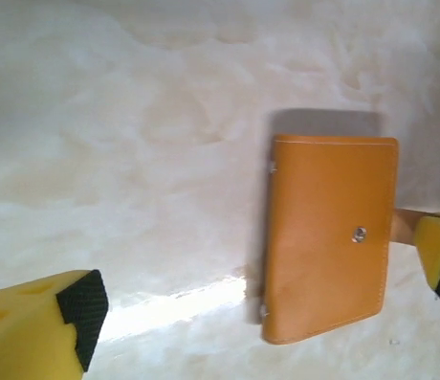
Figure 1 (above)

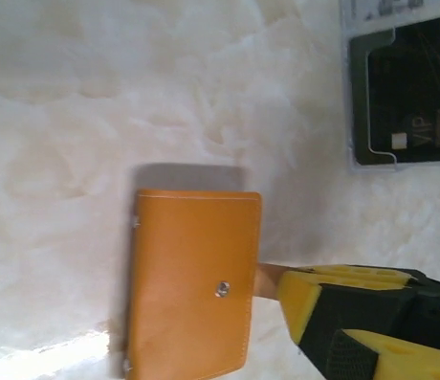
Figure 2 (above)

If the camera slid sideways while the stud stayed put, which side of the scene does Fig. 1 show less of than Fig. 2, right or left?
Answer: Right.
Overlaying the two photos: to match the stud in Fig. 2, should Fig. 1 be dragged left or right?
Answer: Left.
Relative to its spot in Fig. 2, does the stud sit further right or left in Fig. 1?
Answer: Right.
